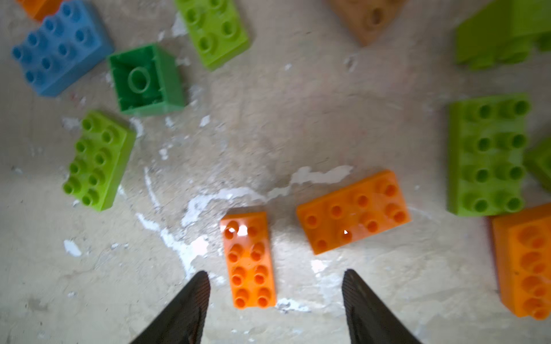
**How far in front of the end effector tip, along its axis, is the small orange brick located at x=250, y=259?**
30 millimeters

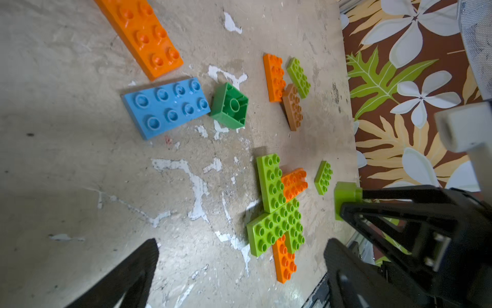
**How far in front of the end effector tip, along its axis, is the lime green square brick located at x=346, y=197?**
76 millimeters

